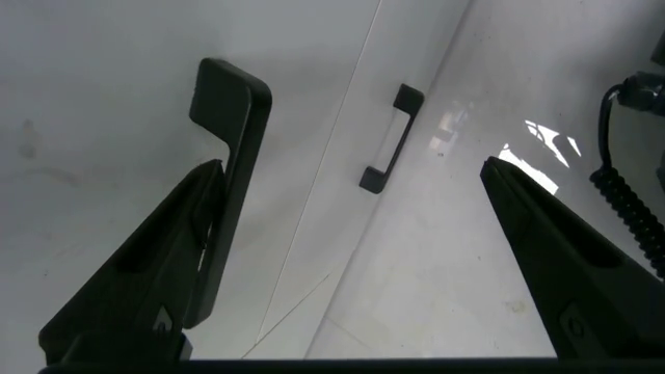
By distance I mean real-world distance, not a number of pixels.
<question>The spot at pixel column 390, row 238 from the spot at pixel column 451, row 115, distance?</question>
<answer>21.6 centimetres</answer>
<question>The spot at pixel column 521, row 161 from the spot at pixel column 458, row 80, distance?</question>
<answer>13.8 centimetres</answer>
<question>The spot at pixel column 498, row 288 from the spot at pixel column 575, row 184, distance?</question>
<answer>17.9 centimetres</answer>
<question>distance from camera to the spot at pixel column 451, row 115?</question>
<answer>47.3 centimetres</answer>
